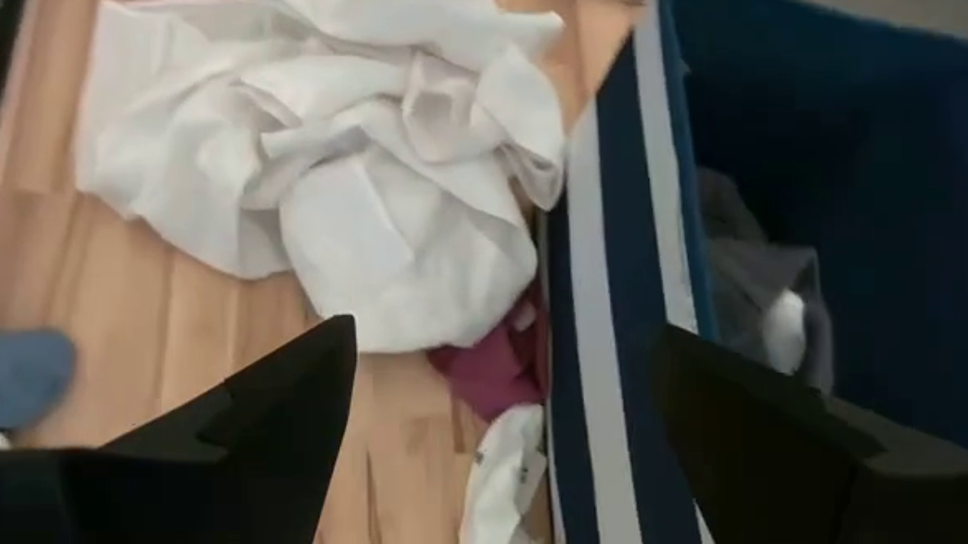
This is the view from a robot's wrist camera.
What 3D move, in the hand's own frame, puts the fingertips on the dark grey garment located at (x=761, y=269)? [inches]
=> 7.5 inches right; 3.1 inches down; 8.9 inches forward
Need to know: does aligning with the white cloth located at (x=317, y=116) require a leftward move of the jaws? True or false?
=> True
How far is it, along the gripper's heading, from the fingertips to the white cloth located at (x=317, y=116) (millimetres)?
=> 306 millimetres
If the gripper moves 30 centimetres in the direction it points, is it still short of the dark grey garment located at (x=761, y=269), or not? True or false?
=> False
